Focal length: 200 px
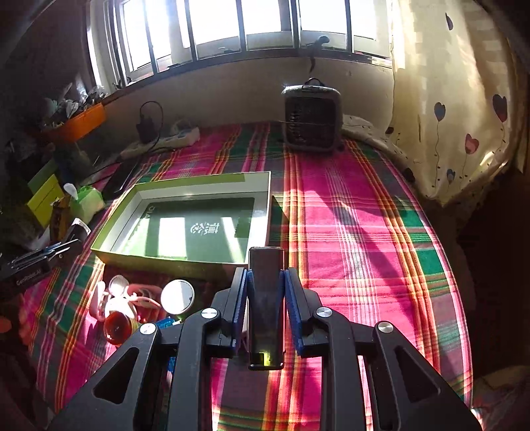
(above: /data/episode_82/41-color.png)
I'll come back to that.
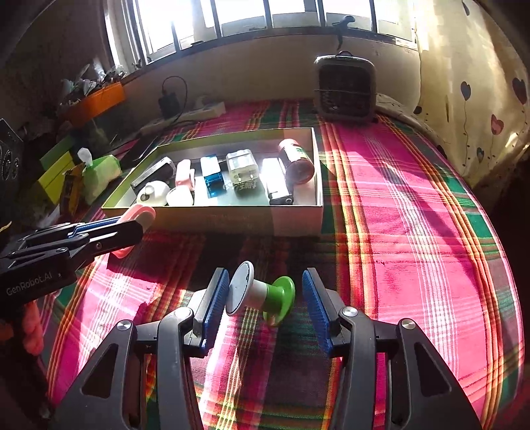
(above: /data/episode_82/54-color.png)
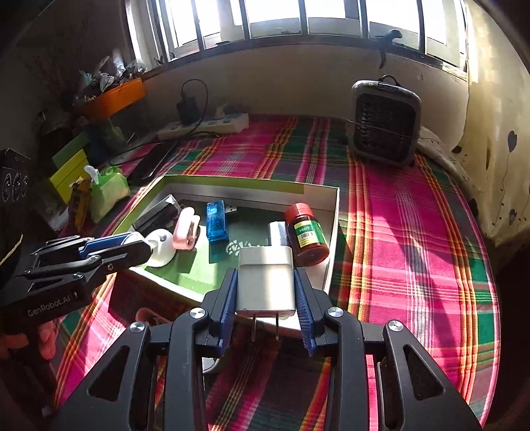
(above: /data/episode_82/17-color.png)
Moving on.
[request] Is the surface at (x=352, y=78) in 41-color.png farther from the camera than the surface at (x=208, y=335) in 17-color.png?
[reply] Yes
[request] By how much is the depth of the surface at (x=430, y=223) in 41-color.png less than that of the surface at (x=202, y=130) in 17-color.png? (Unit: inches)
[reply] 8.3 in
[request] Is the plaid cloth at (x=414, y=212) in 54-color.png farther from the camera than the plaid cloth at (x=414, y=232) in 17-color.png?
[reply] No
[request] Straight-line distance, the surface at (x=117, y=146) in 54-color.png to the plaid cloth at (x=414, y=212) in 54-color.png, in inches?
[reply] 29.4 in
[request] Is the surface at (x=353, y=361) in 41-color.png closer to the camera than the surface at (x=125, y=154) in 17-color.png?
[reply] Yes
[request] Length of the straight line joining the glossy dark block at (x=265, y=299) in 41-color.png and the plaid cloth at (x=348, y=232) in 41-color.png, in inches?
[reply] 6.5 in
